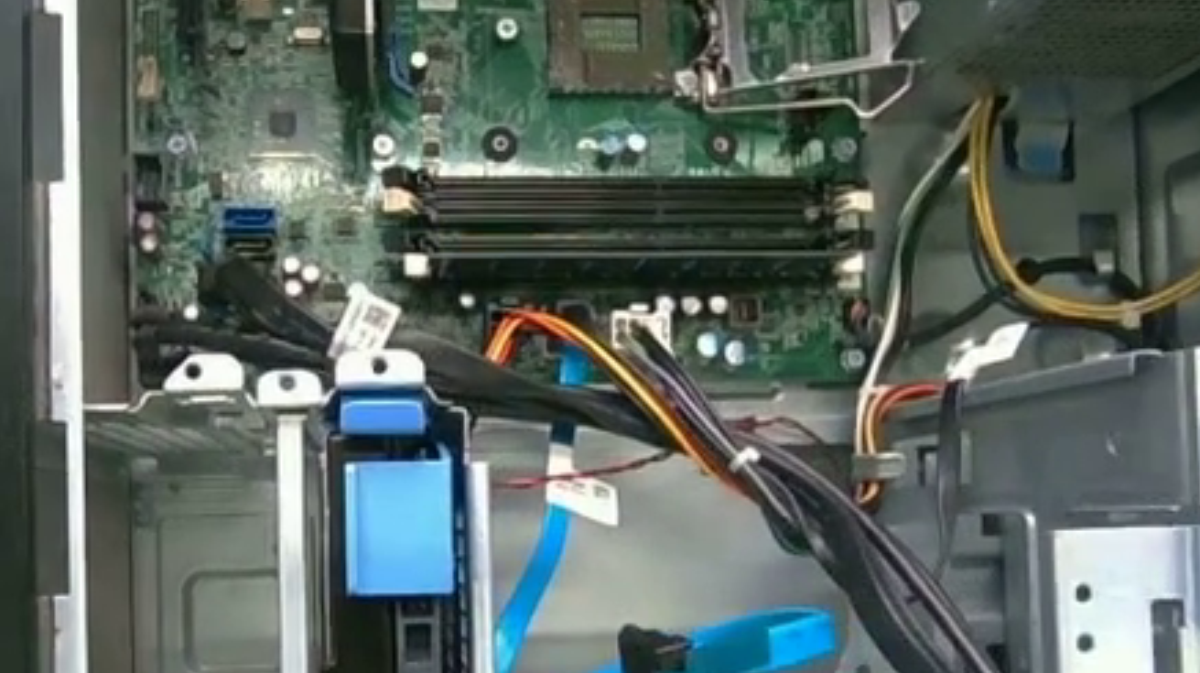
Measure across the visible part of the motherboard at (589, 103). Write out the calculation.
Physical span ≈ 23.4 cm
Edges: (135, 103), (858, 103)
Span in pixels = 858 - 135 = 723 px
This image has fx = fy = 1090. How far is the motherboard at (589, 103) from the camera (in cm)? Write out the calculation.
Distance from the camera = focal length · physical span / span in pixels = 1090 · 23.4 / 723 = 35.3 cm
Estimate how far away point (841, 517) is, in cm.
29.0
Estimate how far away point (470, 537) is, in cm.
22.6
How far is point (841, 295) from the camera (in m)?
0.370
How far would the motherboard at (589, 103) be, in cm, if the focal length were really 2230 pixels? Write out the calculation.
Distance from the camera = focal length · physical span / span in pixels = 2230 · 23.4 / 723 = 72.2 cm
